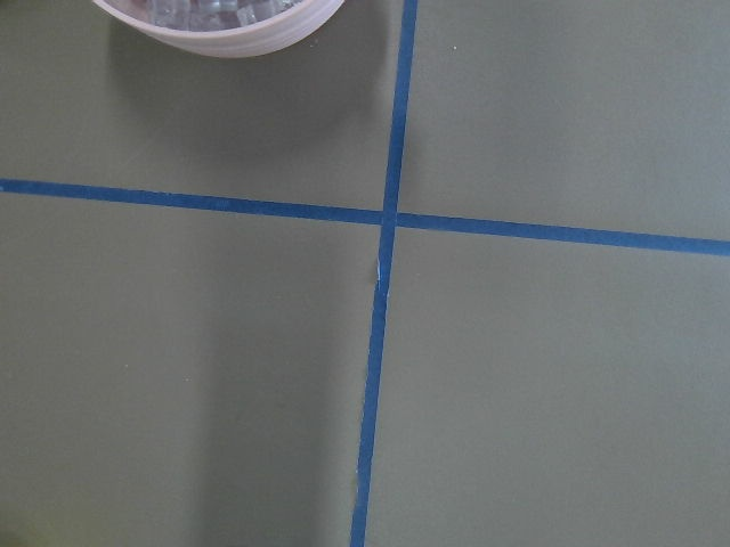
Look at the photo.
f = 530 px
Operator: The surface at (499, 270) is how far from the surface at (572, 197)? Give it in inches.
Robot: 2.8 inches
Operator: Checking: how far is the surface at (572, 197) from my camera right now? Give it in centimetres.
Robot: 36.9 centimetres
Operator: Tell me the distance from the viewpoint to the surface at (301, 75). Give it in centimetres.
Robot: 38.2 centimetres
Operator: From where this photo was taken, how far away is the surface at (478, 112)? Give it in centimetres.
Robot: 37.5 centimetres
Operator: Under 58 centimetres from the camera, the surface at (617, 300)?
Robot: yes
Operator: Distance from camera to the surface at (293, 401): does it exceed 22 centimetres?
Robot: yes
